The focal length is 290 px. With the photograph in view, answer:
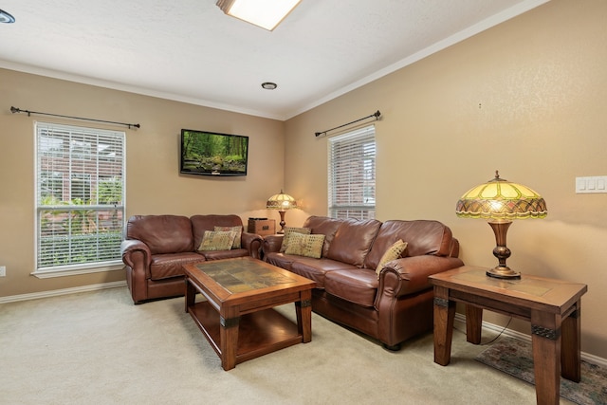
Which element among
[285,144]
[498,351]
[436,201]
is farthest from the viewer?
[285,144]

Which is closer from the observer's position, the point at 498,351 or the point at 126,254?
the point at 498,351

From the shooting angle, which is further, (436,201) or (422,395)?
(436,201)

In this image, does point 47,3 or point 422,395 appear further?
point 47,3

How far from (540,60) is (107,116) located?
4691 millimetres

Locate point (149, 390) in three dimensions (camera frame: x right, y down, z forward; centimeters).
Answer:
(-92, 112, 172)

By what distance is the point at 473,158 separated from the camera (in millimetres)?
2637

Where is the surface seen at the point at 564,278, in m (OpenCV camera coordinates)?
(1.92, 0.56, 2.13)

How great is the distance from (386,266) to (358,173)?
6.18 feet

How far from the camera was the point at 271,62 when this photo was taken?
10.7ft

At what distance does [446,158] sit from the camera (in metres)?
2.84

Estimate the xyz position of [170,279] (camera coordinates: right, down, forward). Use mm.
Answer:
(-1532, 883, 3328)

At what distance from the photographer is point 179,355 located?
2115 mm

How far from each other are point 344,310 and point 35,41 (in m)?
3.90

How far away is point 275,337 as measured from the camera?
2.30 m

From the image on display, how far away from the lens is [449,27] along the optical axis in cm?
260

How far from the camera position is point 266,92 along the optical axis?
4188 mm

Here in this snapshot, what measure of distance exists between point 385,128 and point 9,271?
4637 millimetres

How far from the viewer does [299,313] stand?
7.59 feet

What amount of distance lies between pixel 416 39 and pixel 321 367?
9.78 feet

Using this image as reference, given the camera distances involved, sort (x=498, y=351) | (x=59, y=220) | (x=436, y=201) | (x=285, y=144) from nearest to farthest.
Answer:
1. (x=498, y=351)
2. (x=436, y=201)
3. (x=59, y=220)
4. (x=285, y=144)

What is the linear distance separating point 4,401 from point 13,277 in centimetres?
239

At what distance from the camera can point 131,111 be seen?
3984mm
